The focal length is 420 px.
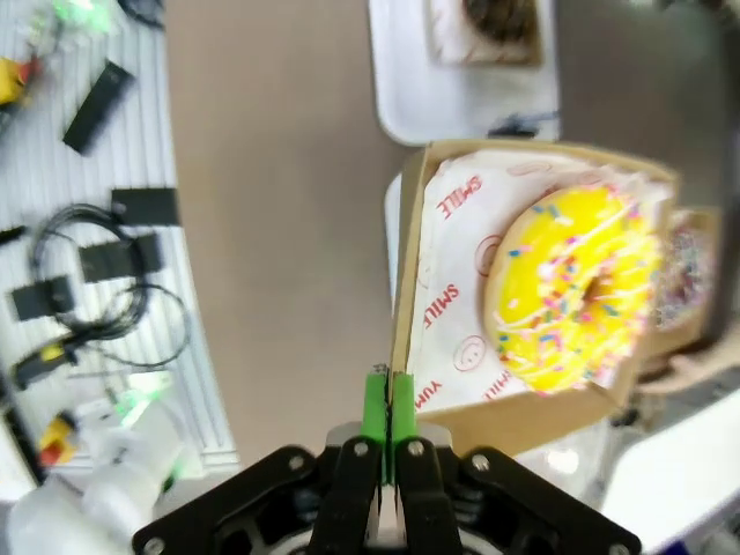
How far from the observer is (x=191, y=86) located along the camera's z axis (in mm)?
420

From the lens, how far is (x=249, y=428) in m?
0.55

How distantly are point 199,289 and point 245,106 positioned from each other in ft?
0.74

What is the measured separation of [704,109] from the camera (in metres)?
0.52

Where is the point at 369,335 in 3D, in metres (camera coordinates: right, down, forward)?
(-0.002, 0.061, 0.536)

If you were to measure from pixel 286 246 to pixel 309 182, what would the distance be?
81 mm

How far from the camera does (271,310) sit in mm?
507

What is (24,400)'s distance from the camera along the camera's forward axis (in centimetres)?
61.1

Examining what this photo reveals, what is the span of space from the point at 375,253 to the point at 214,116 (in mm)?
254

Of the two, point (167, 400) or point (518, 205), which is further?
point (167, 400)

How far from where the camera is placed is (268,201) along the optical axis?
472 millimetres

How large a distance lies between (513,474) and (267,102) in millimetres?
460

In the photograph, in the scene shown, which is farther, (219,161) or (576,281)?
(219,161)

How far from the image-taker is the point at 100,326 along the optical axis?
0.61 m

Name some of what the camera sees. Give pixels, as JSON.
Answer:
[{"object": "cardboard tray", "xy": [411, 290]}, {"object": "yellow sprinkled donut", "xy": [578, 290]}]

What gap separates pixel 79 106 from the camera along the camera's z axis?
0.50 m

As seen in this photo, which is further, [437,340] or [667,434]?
[667,434]

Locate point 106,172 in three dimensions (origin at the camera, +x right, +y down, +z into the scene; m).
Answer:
(-0.415, -0.181, 0.552)
